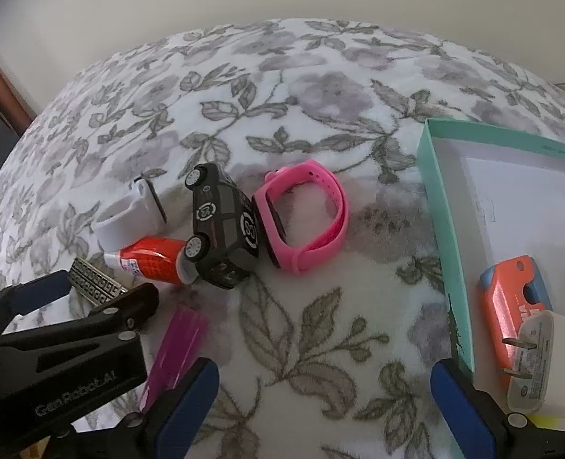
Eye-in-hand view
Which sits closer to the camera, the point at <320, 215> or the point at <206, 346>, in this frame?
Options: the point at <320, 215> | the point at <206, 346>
the point at <206, 346>
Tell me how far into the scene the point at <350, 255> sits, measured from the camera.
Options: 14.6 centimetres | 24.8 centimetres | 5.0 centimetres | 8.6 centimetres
14.6 centimetres
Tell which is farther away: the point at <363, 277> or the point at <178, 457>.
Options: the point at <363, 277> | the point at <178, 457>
the point at <363, 277>
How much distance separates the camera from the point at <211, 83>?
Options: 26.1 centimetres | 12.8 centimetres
26.1 centimetres
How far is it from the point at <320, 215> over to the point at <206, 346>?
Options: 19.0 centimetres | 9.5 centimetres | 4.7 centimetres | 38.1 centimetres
9.5 centimetres
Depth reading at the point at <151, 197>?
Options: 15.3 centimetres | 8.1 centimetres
15.3 centimetres
